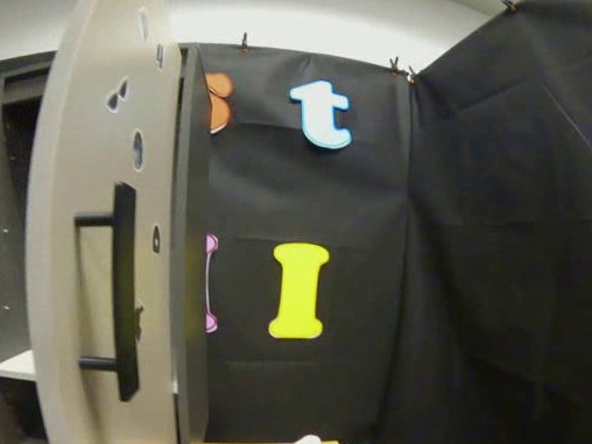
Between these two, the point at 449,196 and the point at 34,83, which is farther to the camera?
the point at 449,196

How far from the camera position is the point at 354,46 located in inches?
17.84

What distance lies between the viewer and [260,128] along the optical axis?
1.263 ft

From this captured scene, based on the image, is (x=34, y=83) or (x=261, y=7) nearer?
(x=34, y=83)

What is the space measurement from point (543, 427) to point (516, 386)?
4.7 cm

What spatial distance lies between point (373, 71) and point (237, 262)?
0.322 m

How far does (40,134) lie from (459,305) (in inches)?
13.79

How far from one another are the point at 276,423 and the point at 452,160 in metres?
0.370

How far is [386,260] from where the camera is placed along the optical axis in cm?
40.3

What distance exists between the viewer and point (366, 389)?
0.382m

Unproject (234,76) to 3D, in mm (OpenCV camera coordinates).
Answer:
(-62, -189, 389)

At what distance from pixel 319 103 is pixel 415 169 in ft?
0.446

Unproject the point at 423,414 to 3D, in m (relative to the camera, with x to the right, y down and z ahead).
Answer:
(0.144, 0.221, 0.330)

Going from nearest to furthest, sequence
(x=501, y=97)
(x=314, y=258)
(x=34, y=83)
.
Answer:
(x=34, y=83)
(x=501, y=97)
(x=314, y=258)

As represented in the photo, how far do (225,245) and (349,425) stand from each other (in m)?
0.277

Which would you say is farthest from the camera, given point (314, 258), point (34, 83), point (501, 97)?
point (314, 258)

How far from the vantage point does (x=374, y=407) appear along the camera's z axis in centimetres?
38.2

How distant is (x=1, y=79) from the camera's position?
0.625ft

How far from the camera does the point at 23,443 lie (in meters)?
0.167

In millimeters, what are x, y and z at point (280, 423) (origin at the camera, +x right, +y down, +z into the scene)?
(-12, 248, 352)

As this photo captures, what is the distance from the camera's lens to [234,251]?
14.23 inches

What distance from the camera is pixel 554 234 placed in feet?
0.769

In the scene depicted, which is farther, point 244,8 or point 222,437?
point 244,8
